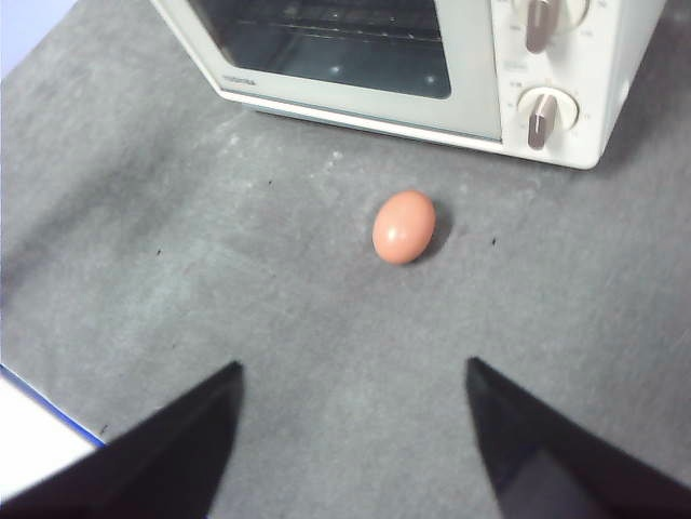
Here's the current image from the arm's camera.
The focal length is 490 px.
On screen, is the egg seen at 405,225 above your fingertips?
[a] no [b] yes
[b]

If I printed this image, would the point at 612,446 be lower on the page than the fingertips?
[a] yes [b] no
[a]

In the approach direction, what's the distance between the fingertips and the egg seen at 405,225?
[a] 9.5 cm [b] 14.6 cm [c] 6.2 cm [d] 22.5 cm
[d]

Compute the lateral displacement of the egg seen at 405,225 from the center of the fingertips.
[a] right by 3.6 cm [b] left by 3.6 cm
[a]

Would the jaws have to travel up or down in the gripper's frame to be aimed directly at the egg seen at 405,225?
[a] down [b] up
[a]

